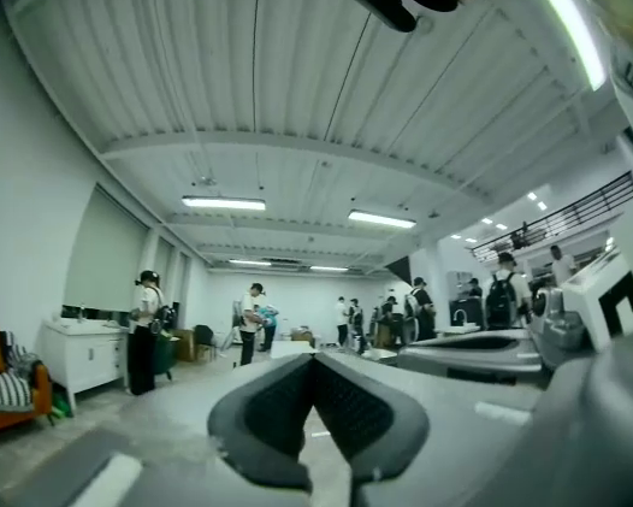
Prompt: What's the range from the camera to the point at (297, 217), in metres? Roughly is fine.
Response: around 3.28 metres

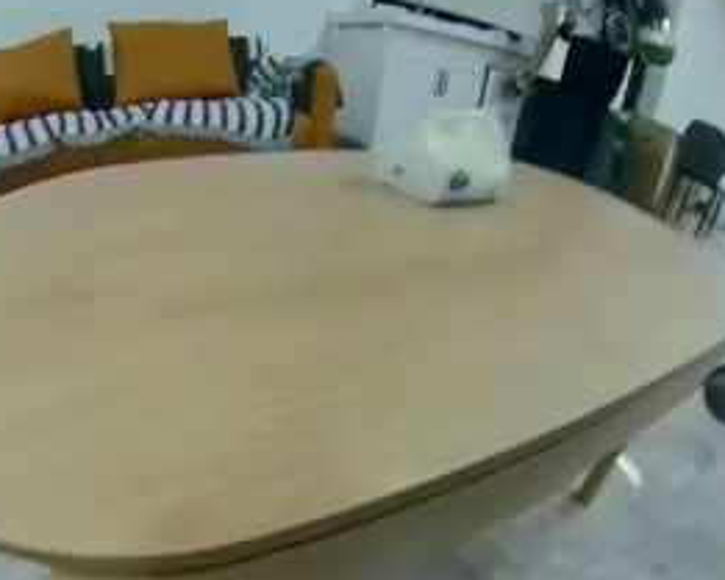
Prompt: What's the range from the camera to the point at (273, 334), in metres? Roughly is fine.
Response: around 0.22 metres

